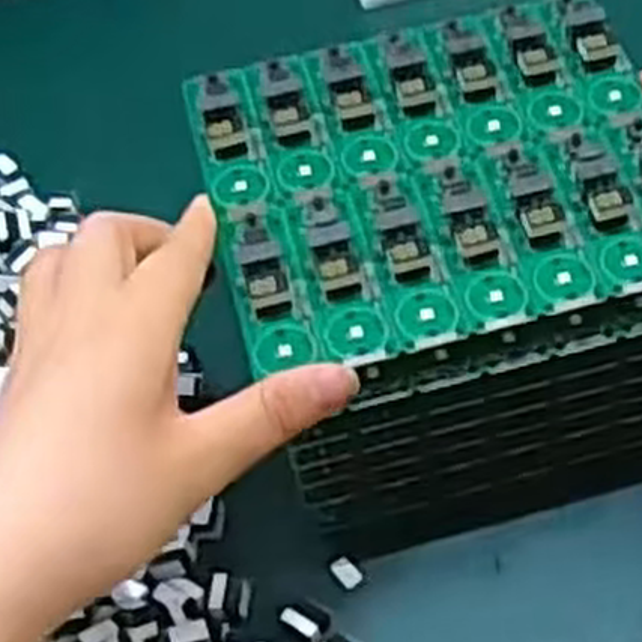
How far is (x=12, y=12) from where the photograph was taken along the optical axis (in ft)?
2.17

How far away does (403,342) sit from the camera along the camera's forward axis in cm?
35.3

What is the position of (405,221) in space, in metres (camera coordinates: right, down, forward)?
(0.026, -0.030, 0.371)

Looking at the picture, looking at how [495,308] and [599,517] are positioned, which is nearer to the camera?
[495,308]

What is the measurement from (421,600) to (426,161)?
143 mm

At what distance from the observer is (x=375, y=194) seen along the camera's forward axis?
0.39 metres

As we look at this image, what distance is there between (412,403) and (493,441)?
0.04 meters

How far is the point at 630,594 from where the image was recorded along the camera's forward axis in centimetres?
38.1

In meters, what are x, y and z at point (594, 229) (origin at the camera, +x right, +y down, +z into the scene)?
(0.085, -0.028, 0.369)

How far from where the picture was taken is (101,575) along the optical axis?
0.30 m

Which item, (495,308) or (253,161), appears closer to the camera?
(495,308)

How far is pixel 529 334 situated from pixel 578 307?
1.8cm

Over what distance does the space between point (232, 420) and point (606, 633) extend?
14.2cm

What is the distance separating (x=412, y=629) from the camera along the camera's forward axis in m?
0.38

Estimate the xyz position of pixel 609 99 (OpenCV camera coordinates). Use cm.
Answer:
(9.6, -7.4, 39.9)

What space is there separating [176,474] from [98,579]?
33mm

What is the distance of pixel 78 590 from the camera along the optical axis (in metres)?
0.30

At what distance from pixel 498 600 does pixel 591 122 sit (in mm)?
160

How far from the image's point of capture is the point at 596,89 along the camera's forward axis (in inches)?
15.85

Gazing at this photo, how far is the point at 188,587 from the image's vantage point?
0.40 meters

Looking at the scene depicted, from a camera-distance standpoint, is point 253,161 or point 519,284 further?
point 253,161
